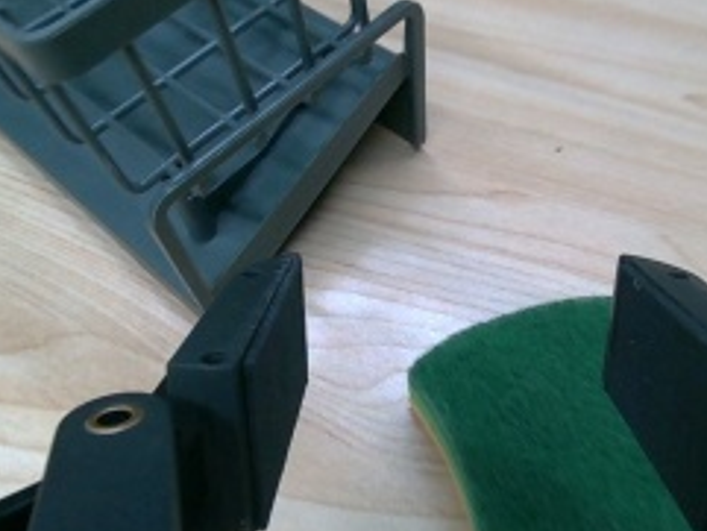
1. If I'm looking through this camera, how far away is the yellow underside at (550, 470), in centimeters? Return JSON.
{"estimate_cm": 13.0}
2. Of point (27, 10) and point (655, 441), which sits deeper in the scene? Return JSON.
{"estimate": "point (27, 10)"}
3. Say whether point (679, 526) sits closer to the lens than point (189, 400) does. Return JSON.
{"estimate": false}
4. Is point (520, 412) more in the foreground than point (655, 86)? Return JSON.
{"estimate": true}
